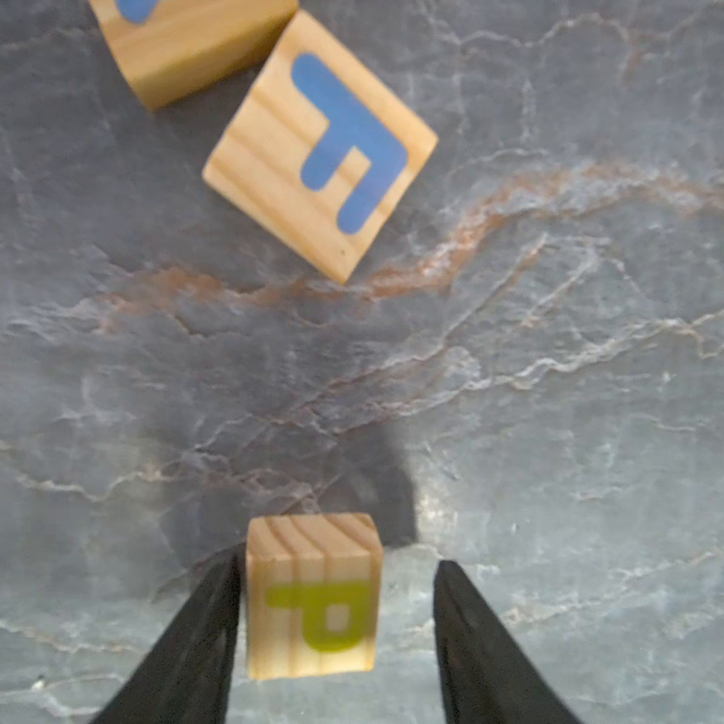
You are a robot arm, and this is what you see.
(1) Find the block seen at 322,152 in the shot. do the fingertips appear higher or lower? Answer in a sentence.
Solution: In the shot, the fingertips appear lower than the block seen at 322,152.
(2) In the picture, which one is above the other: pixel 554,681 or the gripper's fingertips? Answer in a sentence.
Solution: In the picture, the gripper's fingertips are above pixel 554,681.
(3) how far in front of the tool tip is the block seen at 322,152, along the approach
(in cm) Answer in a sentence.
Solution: In the pointing direction, the distance still to close between the jaws and the block seen at 322,152 is 1.4 centimeters.
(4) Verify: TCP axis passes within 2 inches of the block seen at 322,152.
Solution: No
